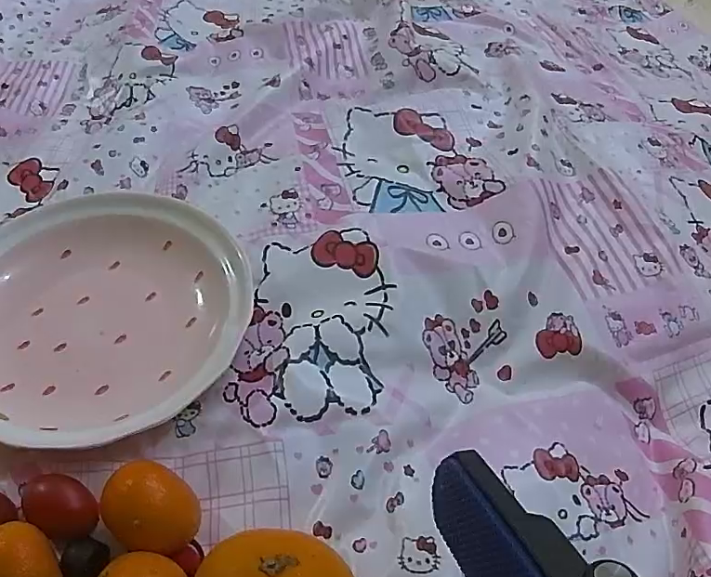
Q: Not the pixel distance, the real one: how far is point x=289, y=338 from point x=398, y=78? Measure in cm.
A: About 30.3cm.
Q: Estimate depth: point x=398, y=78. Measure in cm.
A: About 50.1cm.
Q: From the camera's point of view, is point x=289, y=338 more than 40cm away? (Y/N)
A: N.
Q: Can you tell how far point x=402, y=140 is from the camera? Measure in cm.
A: About 43.9cm.
